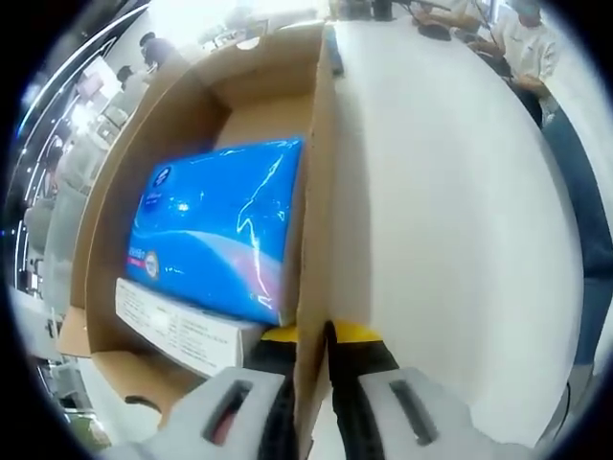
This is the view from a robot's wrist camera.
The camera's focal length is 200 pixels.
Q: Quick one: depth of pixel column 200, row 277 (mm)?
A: 87 mm, roughly.
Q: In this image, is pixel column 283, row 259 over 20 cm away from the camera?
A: nope
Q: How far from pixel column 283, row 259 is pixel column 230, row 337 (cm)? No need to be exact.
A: Somewhere around 4 cm.
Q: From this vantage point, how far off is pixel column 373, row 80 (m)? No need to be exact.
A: Roughly 0.20 m from the viewpoint.
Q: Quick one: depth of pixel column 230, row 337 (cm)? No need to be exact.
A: That's 7 cm.
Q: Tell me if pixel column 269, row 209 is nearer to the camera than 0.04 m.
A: nope
